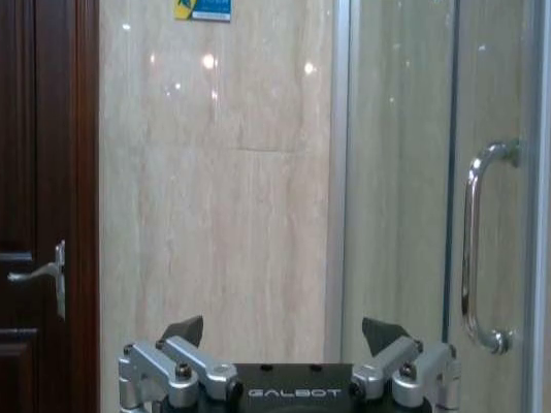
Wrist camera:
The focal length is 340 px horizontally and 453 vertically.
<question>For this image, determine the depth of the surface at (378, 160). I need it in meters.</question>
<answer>Maybe 0.702 m.</answer>
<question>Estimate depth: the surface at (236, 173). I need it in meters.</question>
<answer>Roughly 0.733 m from the viewpoint.</answer>
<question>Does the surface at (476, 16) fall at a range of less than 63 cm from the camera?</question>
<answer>Yes.</answer>
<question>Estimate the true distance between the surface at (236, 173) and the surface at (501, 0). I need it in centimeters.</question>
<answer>Roughly 51.3 cm in a straight line.</answer>
